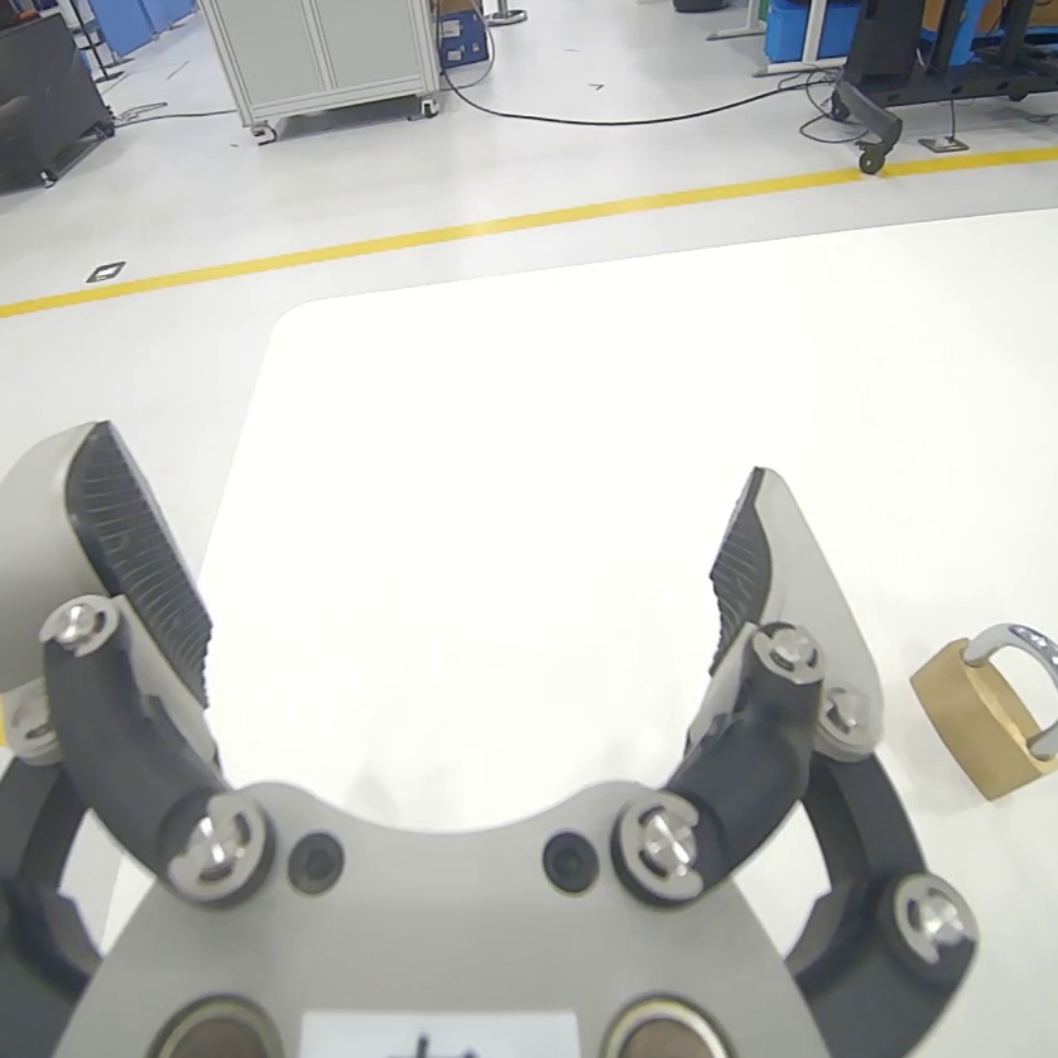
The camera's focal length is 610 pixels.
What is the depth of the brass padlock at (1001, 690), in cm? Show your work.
Physical size ≈ 4.8 cm
Edges: (970, 638), (1051, 773)
Apparent size = √((1051 - 970)² + (773 - 638)²) = 157 px
Depth = focal length × physical size / apparent size = 610 × 4.8 / 157 = 18.6 cm
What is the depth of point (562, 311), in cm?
41.6
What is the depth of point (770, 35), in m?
2.737
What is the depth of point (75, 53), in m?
3.574
